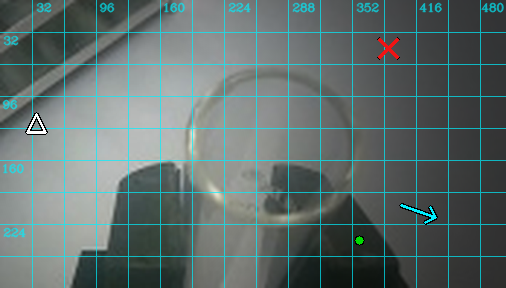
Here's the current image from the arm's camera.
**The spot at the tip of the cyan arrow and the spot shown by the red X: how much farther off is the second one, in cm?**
4.8 centimeters

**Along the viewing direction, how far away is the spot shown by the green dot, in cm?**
8.4 centimeters

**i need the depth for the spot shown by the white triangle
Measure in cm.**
24.3 centimeters

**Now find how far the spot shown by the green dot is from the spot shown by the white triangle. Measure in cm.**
18.8 centimeters

